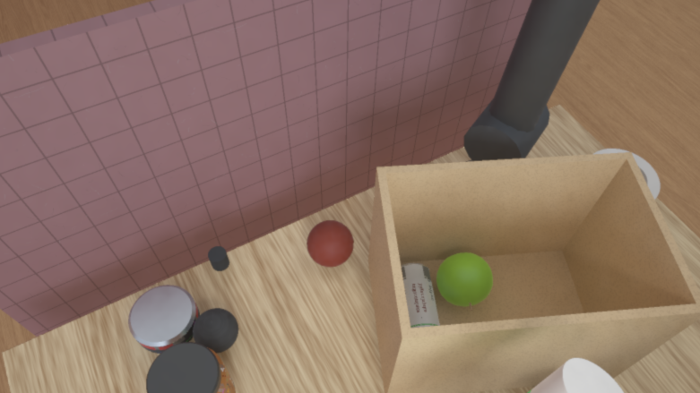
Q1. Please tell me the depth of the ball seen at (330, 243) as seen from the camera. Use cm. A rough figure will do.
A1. 73 cm or so.

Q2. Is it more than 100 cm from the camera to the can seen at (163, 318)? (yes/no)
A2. No.

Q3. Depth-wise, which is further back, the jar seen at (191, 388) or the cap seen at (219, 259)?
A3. The cap is farther.

